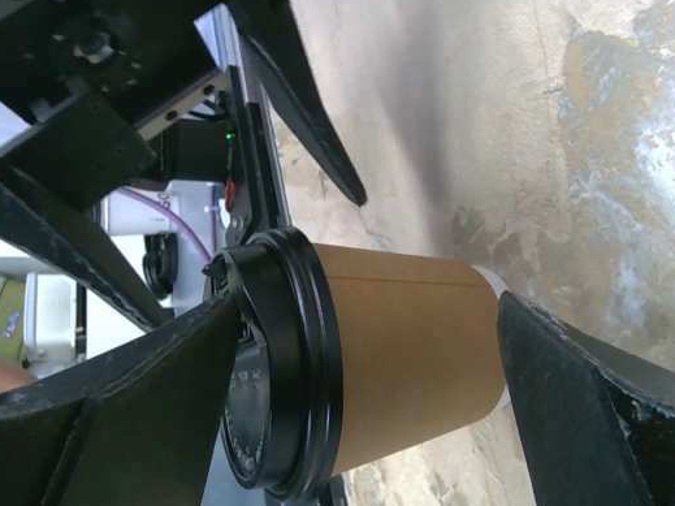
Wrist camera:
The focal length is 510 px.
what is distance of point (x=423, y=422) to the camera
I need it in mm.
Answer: 163
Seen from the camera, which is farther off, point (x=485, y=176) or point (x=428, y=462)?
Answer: point (x=428, y=462)
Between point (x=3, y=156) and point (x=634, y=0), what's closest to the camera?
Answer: point (x=634, y=0)
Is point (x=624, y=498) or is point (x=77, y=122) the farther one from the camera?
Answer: point (x=77, y=122)
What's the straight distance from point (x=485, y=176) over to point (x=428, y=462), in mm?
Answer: 140
